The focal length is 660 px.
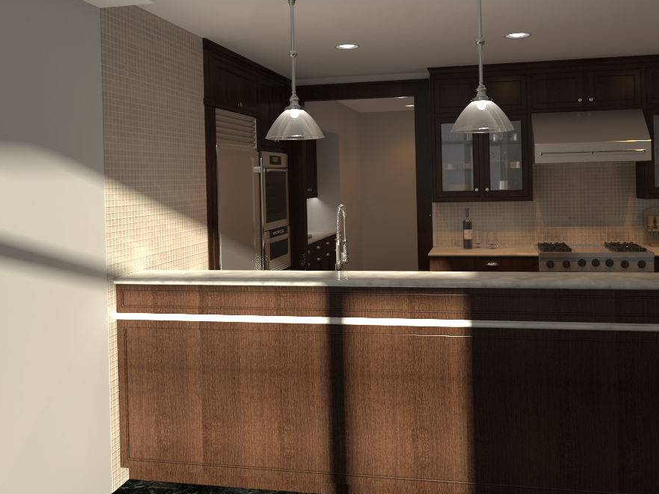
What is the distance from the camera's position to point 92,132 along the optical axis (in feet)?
10.7

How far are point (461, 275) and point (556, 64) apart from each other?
130 inches

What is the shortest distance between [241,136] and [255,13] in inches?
61.5

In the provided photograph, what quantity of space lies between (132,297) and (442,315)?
161 cm

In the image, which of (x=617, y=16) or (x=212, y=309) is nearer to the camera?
(x=212, y=309)

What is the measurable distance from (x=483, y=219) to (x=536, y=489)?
3.47 m

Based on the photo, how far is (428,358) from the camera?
10.4 ft

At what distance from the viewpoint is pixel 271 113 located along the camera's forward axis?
5960 mm

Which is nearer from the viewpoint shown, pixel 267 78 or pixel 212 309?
pixel 212 309

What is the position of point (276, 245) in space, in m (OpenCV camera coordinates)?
(-0.49, -0.02, 6.05)

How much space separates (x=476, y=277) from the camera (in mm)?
3182

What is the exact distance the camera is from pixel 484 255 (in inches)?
224

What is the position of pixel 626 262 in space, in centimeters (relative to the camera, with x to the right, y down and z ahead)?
(244, 13, 535)

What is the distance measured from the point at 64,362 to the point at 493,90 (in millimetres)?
4302

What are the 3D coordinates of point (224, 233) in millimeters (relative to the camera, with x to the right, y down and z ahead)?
(-781, -106, 4914)

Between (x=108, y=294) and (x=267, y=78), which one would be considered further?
(x=267, y=78)

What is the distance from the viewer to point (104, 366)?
343 centimetres

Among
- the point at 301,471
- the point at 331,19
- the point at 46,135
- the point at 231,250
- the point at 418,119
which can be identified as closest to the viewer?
the point at 46,135

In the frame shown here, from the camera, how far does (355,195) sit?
377 inches

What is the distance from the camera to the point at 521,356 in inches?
121

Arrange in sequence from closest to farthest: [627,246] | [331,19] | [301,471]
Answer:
[301,471], [331,19], [627,246]

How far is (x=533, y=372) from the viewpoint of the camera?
10.1ft

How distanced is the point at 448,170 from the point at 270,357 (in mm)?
3237
